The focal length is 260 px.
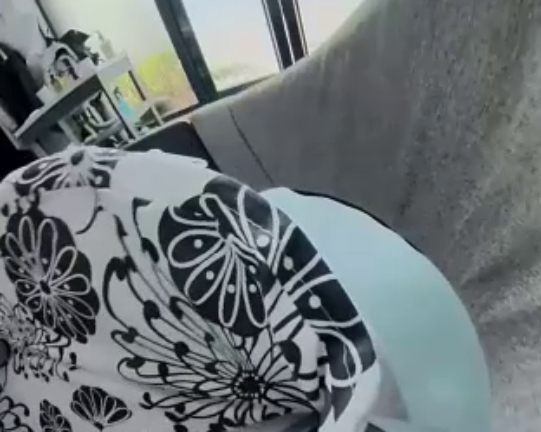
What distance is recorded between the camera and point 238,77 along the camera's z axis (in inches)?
89.81

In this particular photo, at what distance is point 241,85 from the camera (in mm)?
2317

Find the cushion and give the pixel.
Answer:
(155,304)

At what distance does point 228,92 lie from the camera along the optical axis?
2347 millimetres

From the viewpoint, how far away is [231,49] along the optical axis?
6.984 feet

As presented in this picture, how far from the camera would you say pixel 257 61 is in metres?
2.19
